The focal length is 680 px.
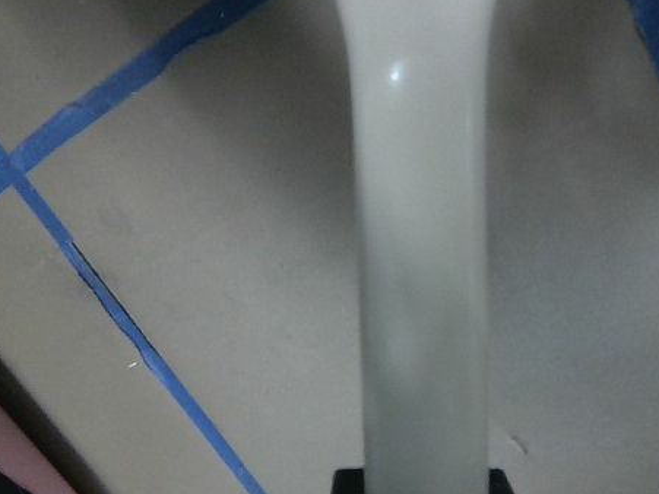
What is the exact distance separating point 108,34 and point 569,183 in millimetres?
163

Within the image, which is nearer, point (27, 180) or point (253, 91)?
point (253, 91)

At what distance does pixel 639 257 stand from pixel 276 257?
12.9 cm

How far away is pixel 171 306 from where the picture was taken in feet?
0.96

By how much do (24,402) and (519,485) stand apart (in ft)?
0.83

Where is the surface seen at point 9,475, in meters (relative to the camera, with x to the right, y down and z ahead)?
(-0.162, 0.116, 0.349)

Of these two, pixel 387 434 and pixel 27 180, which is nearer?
pixel 387 434

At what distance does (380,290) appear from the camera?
0.12m

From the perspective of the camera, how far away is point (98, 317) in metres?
0.31

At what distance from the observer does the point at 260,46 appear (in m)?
0.22

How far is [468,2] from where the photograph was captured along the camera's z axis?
114 mm

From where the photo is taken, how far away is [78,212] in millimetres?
285

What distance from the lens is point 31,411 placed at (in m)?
0.36

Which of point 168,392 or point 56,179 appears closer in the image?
point 56,179

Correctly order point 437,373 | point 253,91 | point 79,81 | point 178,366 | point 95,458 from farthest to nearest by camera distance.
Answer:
point 95,458 > point 178,366 > point 79,81 > point 253,91 > point 437,373

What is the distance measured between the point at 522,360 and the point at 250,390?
0.12 m

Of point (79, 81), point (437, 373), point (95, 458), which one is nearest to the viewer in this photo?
point (437, 373)

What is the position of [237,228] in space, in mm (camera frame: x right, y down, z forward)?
(-35, -7, 261)

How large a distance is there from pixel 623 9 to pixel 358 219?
111mm

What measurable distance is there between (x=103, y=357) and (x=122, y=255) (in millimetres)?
63

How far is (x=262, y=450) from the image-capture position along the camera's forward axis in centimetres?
31.6

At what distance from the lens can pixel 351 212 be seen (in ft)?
0.79

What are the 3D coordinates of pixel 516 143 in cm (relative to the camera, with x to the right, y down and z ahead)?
(5.8, -3.2, 20.8)
